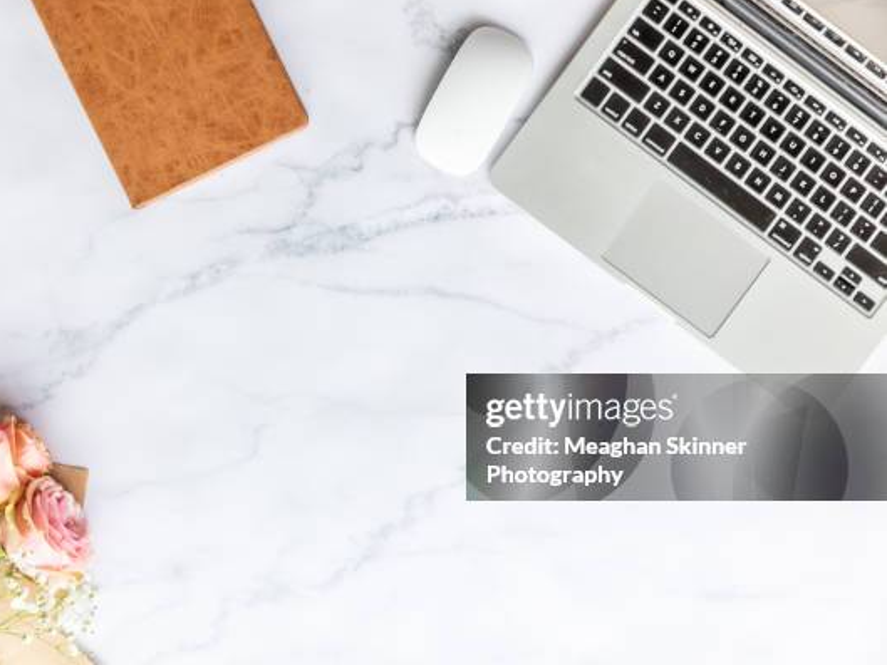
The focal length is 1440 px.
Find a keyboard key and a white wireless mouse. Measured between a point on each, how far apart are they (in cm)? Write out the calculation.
Keyboard key: at (721, 186), depth ≈ 104.3 cm
White wireless mouse: at (473, 101), depth ≈ 104.6 cm
Offset in the image plane ≈ 19.1 cm
Depth offset = 104.6 - 104.3 = 0.3 cm
Distance = √(offset in the image plane² + depth offset²) = √(19.1² + 0.3²) = 19.1 cm
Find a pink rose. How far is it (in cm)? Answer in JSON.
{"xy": [46, 528], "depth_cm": 101.5}
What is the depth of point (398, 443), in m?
1.094
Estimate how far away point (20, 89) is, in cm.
107.8
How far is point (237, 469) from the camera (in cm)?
109.5
